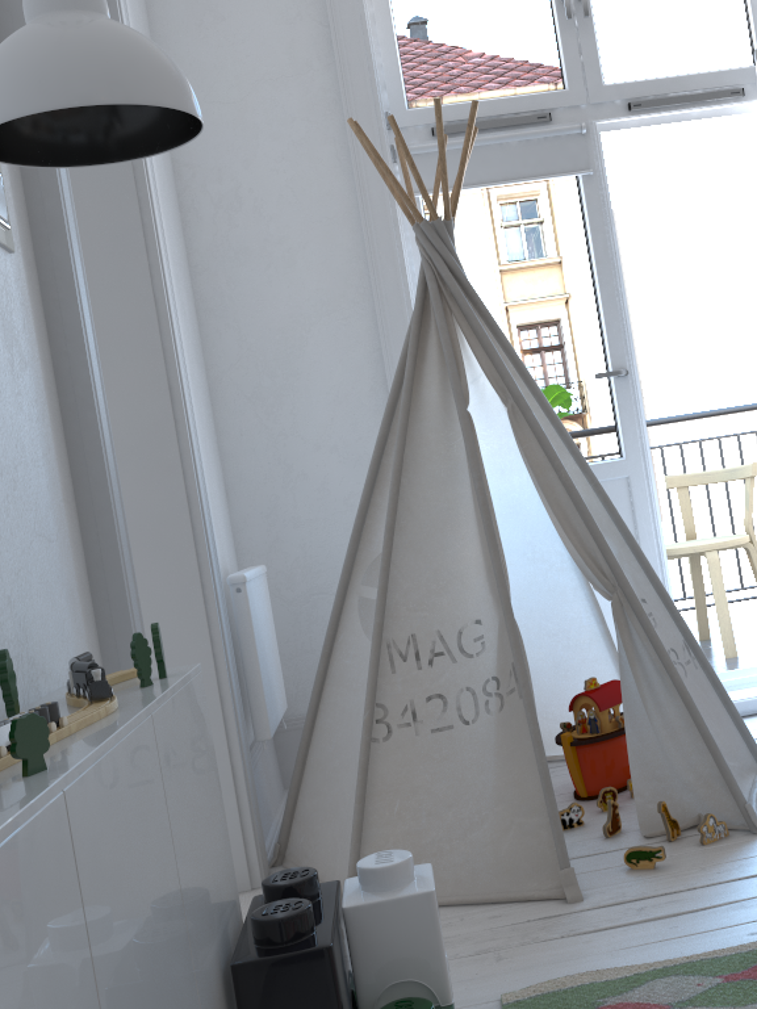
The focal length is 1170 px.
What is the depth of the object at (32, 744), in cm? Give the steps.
Opposite edges: (27, 712), (27, 777)
True size ~ 5.0 cm
Apparent size = 777 - 712 = 65 px
Distance = focal length * true size / apparent size = 1170 * 5.0 / 65 = 90.0 cm
